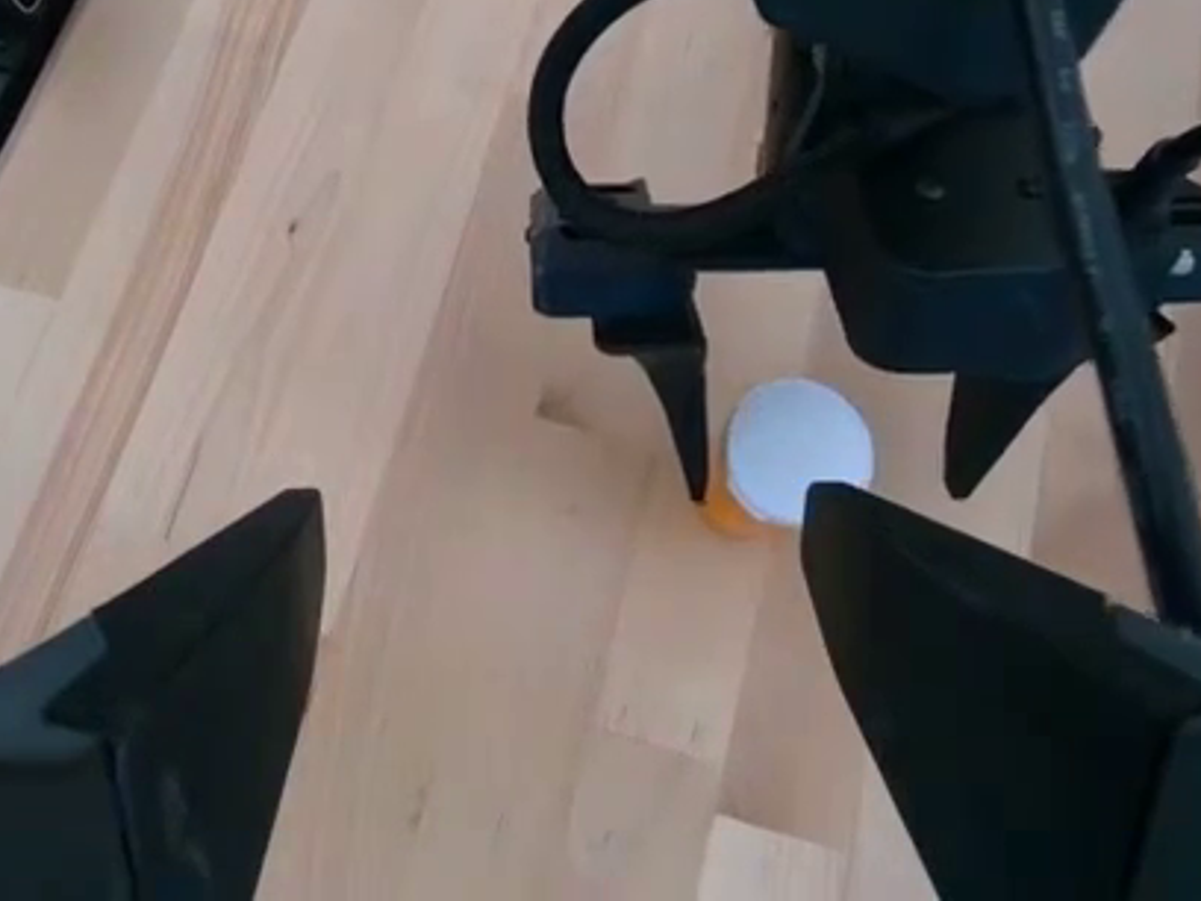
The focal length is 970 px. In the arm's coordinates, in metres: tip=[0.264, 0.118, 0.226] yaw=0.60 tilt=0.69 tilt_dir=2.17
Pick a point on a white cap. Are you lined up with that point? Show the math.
White cap: at (796, 428)
Going straight down, the gripper lands at: (509, 648)
Gap right in the image ≈ 0.085 m
Gap up in the image ≈ 0.061 m
Image right, in the arm's axes = (cos(yaw), sin(yaw)) = (cos(0.60), sin(0.60)) = (0.825, 0.565)
Image up, in the arm's axes = (-sin(yaw), cos(yaw)) = (-0.565, 0.825)
Move = gap right · image right + gap up · image up = 0.085 · (0.825, 0.565) + 0.061 · (-0.565, 0.825) = (0.036, 0.098) m
Goal = tip + move = (0.264, 0.118) + (0.036, 0.098) = (0.300, 0.216) m
Distance to move = √(0.036² + 0.098²) = 0.104 m
Lined up (within 0.02 m)? 0.104 ≥ 0.02, so no
